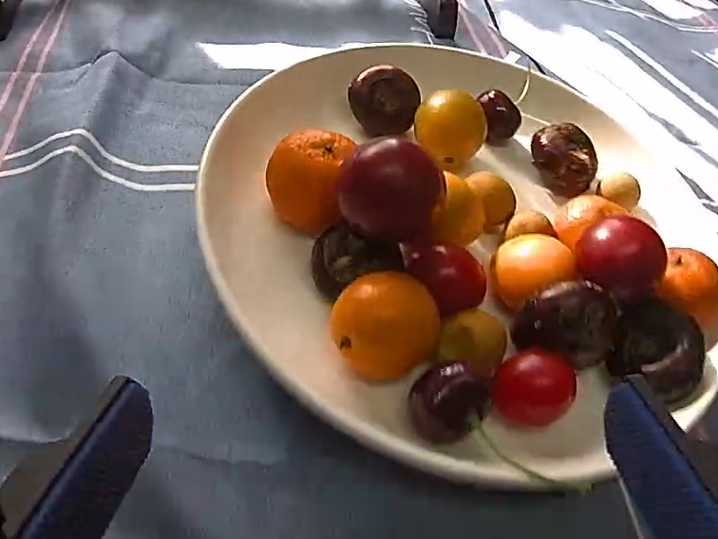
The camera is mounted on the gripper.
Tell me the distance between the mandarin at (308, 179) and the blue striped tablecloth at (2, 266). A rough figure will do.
about 14 centimetres

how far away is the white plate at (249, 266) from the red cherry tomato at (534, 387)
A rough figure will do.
about 12 centimetres

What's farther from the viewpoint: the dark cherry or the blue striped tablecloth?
the dark cherry

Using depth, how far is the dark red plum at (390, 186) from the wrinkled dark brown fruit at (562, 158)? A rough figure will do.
about 13 centimetres

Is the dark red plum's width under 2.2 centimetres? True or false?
false

